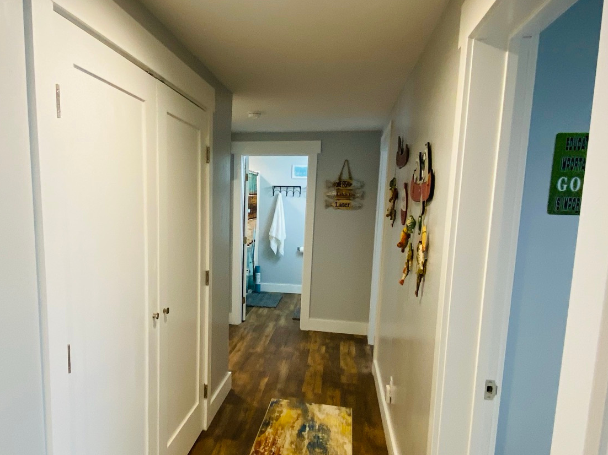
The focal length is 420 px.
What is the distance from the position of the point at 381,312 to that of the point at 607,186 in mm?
3002

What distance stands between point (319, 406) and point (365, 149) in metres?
2.83

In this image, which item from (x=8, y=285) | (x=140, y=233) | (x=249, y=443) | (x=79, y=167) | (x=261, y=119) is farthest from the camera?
(x=261, y=119)

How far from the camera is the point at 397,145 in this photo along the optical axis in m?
3.17

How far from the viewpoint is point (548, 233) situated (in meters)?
1.72

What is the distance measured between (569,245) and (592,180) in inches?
47.2

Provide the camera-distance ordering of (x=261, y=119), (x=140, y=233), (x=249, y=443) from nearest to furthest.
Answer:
(x=140, y=233)
(x=249, y=443)
(x=261, y=119)

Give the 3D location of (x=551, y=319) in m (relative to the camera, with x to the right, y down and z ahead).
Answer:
(0.92, 0.37, 1.74)

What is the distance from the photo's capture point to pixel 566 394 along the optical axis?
0.68 meters

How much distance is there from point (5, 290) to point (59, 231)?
246 mm

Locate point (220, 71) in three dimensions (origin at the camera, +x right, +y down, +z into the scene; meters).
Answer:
(-0.52, -0.90, 2.56)

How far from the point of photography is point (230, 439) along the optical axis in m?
2.53

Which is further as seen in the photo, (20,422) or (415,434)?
(415,434)

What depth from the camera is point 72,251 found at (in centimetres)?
119

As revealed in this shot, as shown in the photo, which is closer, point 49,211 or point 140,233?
point 49,211

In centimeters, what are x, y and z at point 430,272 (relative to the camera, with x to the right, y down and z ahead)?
(48, 20, 177)

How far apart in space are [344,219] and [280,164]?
8.34 ft

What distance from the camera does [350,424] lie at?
2.86 metres

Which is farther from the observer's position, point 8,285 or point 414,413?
point 414,413

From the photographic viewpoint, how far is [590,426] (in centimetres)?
61

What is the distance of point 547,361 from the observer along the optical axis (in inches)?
69.1

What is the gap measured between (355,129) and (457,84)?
3.30m

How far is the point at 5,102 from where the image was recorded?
3.07 ft
